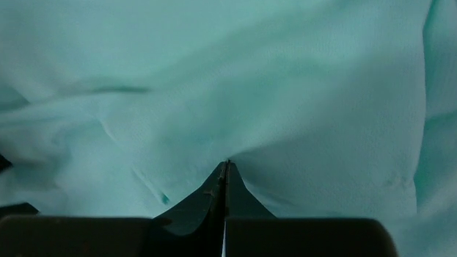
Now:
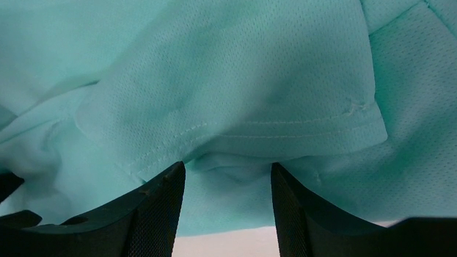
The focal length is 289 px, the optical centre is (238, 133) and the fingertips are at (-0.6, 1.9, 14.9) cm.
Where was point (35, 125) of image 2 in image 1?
[51, 118]
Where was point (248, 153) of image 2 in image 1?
[283, 196]
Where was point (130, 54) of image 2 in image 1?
[184, 76]
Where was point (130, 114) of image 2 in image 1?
[171, 132]
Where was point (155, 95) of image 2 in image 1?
[201, 121]
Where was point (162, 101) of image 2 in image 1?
[207, 128]
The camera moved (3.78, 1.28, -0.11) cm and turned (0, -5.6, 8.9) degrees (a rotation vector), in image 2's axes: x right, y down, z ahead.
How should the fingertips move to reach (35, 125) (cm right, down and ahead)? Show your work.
Match in image 1: (51, 118)
Lens distortion: small
Without the rotation = (51, 118) rotated by (0, 5.6, -8.9) degrees = (89, 144)
Shift in x = 89 - 35 = 54 px
Pixels from centre = 89 - 238 = -149 px
Depth = (focal length * move right - pixels from centre * move ahead) / shift = (289 * 3.78 - (-149) * (-0.11)) / 54 = (1092.42 - 16.39) / 54 = 1076.03 / 54 = 19.9 cm
Right of the camera: about -14.2 cm
Down from the camera: about -0.5 cm
Offset = (right, down, depth) - fingertips = (-14.2, -0.5, 19.9) - (-0.6, 1.9, 14.9) = (-13.6, -2.4, 5.0) cm
Is that point where the fingertips would close? no
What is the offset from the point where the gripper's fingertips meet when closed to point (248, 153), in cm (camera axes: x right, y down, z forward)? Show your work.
Match in image 1: (283, 196)
Lens distortion: small
Without the rotation = (283, 196) rotated by (0, 5.6, -8.9) degrees = (322, 187)
Shift in x = 322 - 248 = 74 px
Pixels from centre = 322 - 238 = 84 px
Depth = (focal length * move right - pixels from centre * move ahead) / shift = (289 * 3.78 - 84 * (-0.11)) / 74 = (1092.42 - (-9.24)) / 74 = 1101.66 / 74 = 14.9 cm
Right of the camera = (x - centre x) * depth / focal length = (248 - 238) * 14.9 / 289 = 0.5 cm
Down from the camera = (y - centre y) * depth / focal length = (153 - 133) * 14.9 / 289 = 1.0 cm
Offset = (right, down, depth) - fingertips = (0.5, 1.0, 14.9) - (-0.6, 1.9, 14.9) = (1.1, -0.9, 0.0) cm
Is that point where the fingertips would close? maybe
